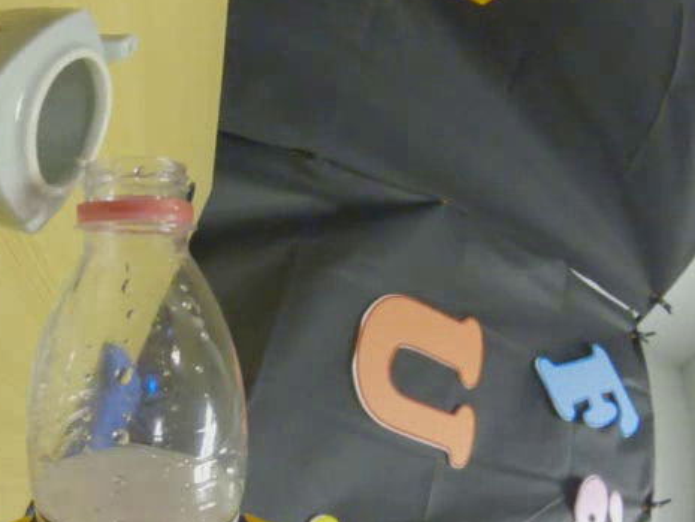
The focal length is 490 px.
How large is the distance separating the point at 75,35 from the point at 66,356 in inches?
5.17

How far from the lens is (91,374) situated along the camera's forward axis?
8.8 centimetres

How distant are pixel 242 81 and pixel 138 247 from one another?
91.9 centimetres

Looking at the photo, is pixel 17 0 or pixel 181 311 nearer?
pixel 181 311

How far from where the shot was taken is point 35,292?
0.308 meters

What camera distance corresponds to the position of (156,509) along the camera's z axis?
85 millimetres

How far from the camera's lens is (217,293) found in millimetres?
745

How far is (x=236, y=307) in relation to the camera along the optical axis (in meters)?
0.745

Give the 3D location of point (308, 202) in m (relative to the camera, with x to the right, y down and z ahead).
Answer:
(-0.075, -0.134, 0.975)

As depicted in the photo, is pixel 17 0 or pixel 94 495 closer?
pixel 94 495

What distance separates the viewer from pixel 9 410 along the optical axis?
0.315 meters

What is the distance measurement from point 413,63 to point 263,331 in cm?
64.9

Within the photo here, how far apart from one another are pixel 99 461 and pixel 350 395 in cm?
68.0

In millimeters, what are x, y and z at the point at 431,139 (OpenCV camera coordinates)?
(198, -290, 1000)

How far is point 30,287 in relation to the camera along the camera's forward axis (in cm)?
29.9

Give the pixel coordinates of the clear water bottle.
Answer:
[139, 438]

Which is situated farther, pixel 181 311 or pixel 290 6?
pixel 290 6

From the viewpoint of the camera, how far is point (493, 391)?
0.892 meters
